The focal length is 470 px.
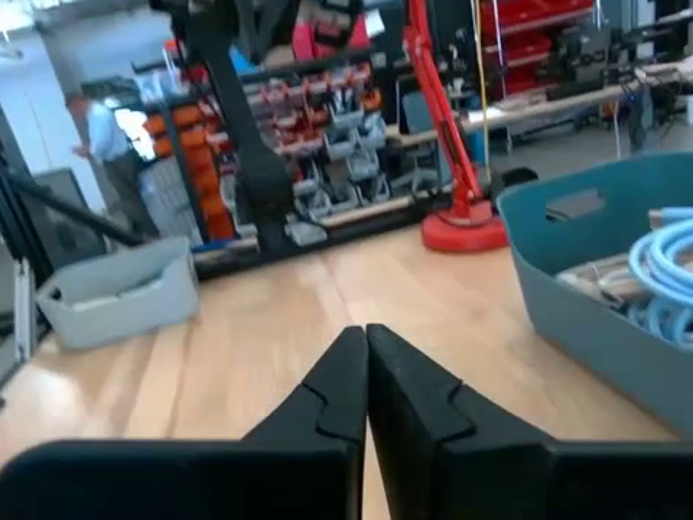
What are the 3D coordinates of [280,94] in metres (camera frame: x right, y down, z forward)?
(-0.322, -0.798, 2.236)

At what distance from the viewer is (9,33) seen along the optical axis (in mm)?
3790

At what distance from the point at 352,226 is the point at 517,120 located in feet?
6.063

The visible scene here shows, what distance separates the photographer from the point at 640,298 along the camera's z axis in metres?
0.320

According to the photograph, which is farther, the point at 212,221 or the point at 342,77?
the point at 212,221

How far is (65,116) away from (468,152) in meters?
4.427

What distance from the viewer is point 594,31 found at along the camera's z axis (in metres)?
2.497

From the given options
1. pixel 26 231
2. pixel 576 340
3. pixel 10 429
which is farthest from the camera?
pixel 26 231

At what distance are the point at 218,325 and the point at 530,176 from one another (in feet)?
1.822

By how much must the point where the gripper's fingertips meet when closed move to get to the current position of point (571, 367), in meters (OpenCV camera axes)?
(0.169, 0.064, 0.261)

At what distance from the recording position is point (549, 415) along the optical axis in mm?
328

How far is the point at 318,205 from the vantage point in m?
2.425

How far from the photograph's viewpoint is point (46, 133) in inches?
156.53

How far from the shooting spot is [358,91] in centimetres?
229.8

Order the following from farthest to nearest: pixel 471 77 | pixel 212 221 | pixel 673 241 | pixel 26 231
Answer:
pixel 212 221
pixel 471 77
pixel 26 231
pixel 673 241

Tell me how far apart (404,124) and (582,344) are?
213.2 cm

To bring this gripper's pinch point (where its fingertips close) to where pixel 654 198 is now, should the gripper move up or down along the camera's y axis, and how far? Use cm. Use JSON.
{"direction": "up", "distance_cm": 7.5}

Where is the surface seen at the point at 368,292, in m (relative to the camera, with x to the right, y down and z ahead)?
(0.026, 0.040, 0.574)

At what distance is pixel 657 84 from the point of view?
2430 millimetres

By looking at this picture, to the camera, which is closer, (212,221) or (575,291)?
(575,291)

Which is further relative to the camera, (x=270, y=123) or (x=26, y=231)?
(x=270, y=123)

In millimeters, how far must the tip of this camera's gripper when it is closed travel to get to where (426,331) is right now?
363

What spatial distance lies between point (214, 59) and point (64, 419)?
1.733 feet

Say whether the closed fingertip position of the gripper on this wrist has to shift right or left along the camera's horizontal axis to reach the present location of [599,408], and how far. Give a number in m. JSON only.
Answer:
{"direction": "right", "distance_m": 0.168}

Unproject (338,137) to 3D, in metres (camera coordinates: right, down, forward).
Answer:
(-0.046, -0.608, 2.331)

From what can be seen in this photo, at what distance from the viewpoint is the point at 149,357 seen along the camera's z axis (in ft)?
1.733

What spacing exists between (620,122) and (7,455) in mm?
3186
